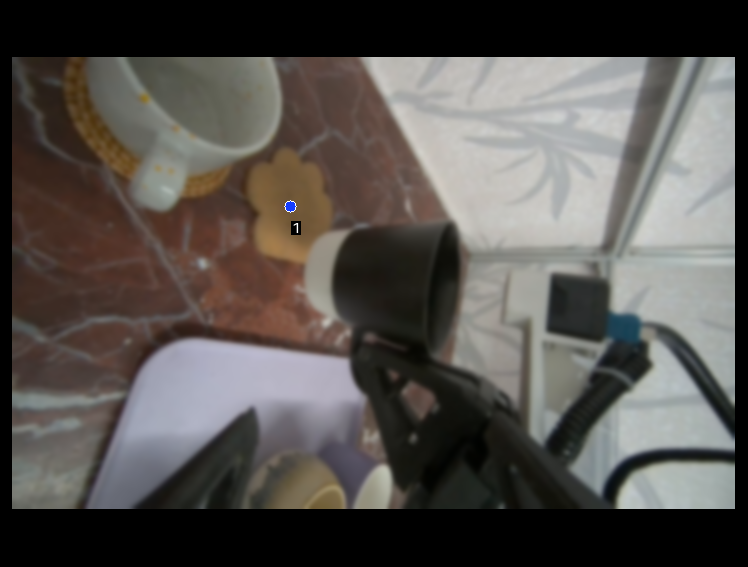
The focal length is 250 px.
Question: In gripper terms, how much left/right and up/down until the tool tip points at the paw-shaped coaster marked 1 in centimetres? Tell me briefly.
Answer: 9.3 centimetres to the left and 2.8 centimetres up, roughly.

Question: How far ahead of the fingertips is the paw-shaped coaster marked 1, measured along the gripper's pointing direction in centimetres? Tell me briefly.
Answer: About 24.6 centimetres along the axis.

